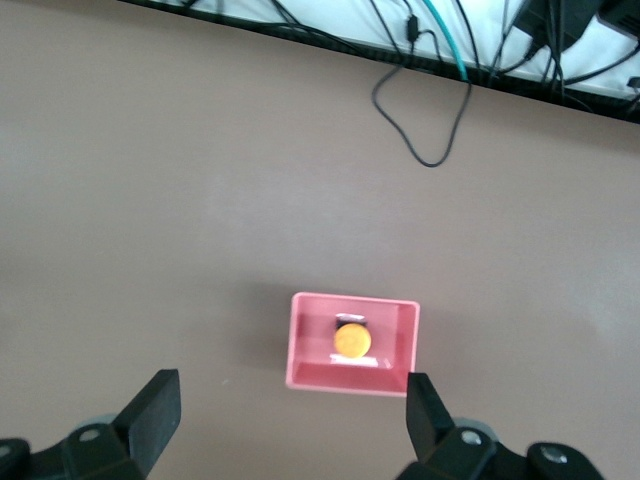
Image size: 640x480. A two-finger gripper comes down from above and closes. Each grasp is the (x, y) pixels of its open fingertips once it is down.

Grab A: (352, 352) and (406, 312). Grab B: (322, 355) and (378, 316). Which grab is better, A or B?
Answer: B

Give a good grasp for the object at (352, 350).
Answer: [[326, 345], [374, 327]]

